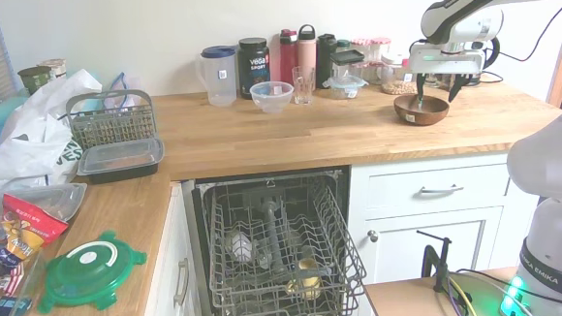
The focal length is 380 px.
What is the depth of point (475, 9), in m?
0.777
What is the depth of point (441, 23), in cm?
86.3
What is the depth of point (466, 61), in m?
1.041
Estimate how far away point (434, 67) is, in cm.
105.8
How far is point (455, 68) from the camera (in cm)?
105.4
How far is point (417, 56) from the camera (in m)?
1.046
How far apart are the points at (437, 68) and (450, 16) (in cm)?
25.2
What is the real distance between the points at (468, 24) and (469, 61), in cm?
20.9
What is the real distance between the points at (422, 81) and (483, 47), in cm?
17.1
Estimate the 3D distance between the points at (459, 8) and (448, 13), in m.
0.034
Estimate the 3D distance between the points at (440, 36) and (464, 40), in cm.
6.8
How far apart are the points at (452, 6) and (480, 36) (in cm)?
12.5
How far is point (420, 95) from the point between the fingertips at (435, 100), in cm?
5.7
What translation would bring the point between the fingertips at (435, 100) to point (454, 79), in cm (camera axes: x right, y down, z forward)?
3.7, -5.7, -3.8
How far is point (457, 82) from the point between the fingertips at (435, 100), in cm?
7.8
